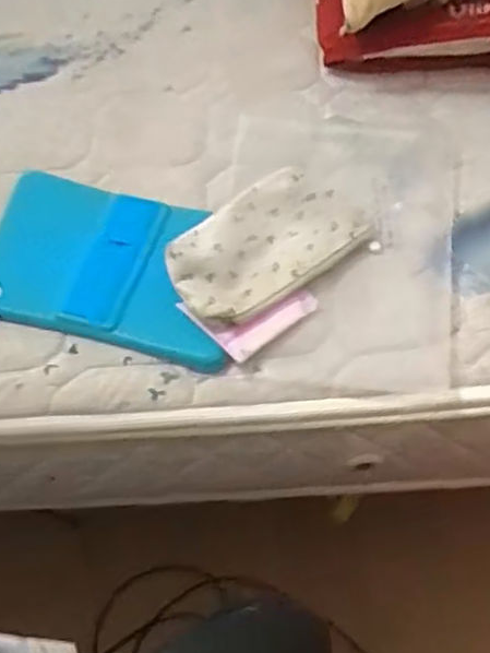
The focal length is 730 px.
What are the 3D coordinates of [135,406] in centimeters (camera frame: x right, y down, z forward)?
(-9.6, 7.1, 64.8)

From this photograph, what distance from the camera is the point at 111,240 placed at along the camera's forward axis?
28.96 inches

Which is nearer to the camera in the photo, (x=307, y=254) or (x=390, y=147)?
(x=307, y=254)

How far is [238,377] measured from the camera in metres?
0.657

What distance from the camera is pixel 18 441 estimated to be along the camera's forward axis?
659 millimetres

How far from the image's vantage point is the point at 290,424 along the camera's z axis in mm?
641

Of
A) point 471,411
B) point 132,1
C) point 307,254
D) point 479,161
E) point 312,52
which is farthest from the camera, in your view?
point 132,1

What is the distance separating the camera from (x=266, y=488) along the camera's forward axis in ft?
2.549

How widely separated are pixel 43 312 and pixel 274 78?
1.493ft

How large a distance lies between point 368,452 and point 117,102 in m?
0.541

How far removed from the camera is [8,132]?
888 mm

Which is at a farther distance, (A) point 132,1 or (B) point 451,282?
(A) point 132,1

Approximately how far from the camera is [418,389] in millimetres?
642

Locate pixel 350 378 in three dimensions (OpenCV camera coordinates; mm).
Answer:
(96, 47, 655)

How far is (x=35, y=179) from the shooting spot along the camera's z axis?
0.794 meters

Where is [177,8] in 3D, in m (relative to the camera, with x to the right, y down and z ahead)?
(-0.094, -0.450, 1.099)

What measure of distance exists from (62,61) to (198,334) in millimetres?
476

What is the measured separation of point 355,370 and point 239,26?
23.66 inches

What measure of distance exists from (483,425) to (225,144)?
1.450 feet

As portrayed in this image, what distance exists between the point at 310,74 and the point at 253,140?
14.6 centimetres

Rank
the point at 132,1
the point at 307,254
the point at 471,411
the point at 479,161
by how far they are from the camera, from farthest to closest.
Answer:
the point at 132,1
the point at 479,161
the point at 307,254
the point at 471,411

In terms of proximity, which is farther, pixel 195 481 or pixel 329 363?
pixel 195 481

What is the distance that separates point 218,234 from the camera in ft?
2.298
